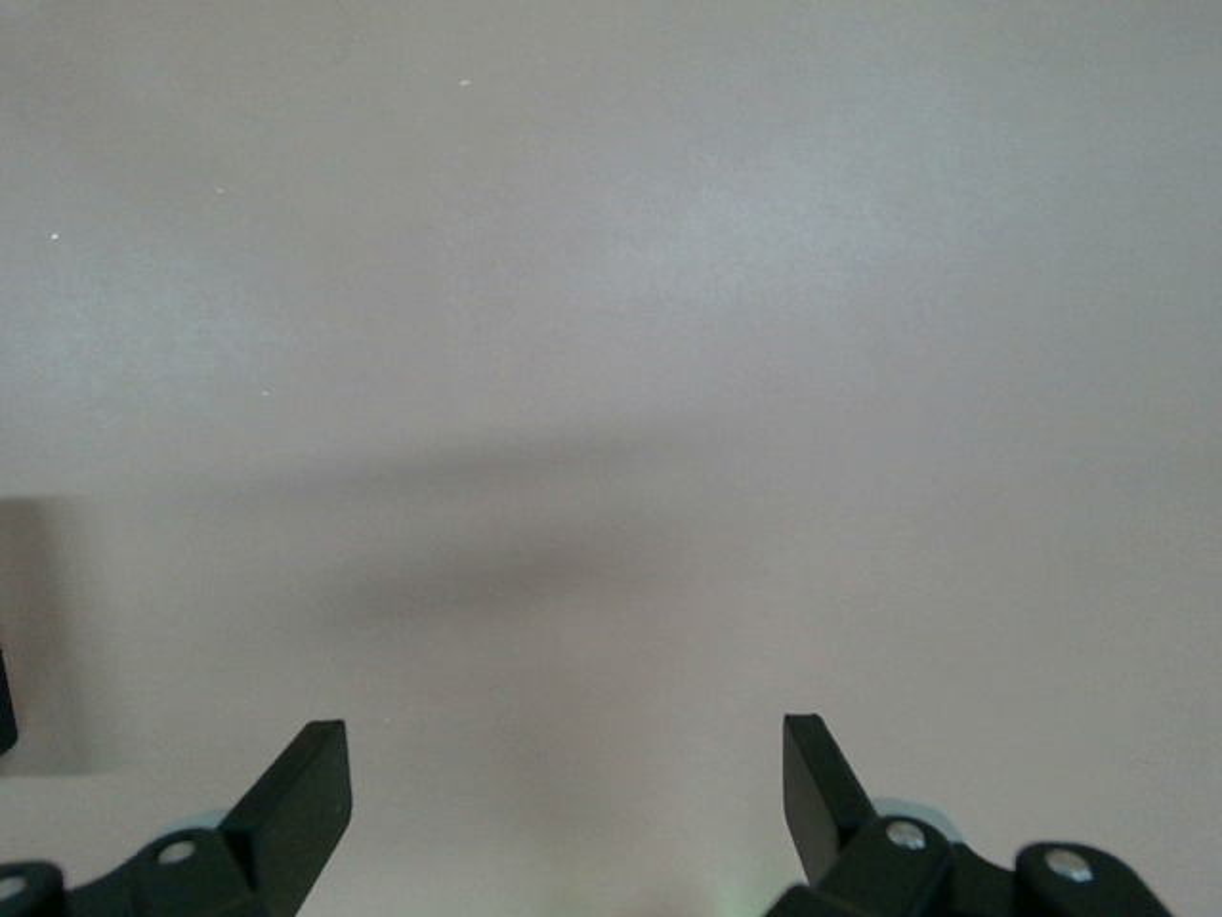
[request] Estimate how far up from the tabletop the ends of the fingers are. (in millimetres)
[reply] 416 mm.
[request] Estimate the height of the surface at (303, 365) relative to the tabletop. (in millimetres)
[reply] 0 mm.
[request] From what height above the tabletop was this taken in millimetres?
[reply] 565 mm.
